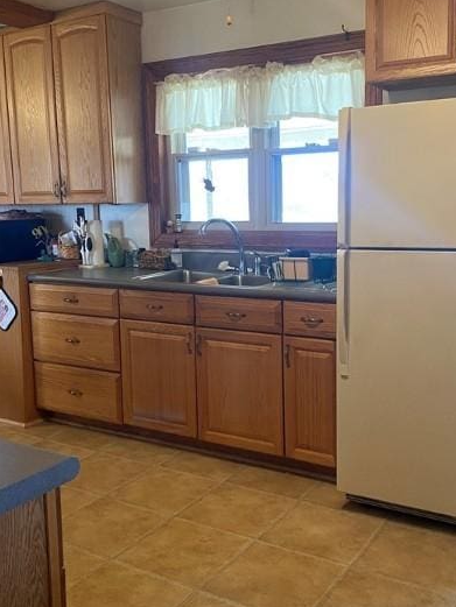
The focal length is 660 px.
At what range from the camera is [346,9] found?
324cm

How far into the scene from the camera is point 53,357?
12.3ft

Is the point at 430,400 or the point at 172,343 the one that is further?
the point at 172,343

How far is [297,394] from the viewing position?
2.94 meters

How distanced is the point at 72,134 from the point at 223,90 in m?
0.92

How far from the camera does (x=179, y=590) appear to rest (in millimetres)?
2211

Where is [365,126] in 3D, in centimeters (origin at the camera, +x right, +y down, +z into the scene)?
(51, -66, 244)

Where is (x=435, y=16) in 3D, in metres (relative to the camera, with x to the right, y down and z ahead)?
(0.83, -1.14, 2.62)

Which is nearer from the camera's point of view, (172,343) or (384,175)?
(384,175)

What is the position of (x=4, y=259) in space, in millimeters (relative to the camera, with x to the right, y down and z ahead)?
(-1341, -266, 4002)

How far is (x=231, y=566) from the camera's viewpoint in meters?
2.34

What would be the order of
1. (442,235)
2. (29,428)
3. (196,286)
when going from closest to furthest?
(442,235), (196,286), (29,428)

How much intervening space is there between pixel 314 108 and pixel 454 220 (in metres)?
1.32

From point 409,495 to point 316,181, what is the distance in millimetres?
1707

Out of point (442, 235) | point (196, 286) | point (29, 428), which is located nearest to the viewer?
point (442, 235)

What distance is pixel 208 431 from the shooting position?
325 centimetres

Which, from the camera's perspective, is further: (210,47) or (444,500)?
(210,47)

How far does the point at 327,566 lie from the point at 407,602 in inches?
12.3

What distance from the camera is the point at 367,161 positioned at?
2455 mm

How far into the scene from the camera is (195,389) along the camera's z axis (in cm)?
325

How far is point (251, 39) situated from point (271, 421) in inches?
79.5

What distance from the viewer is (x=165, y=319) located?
3.29 metres

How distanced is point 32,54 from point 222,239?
159 centimetres
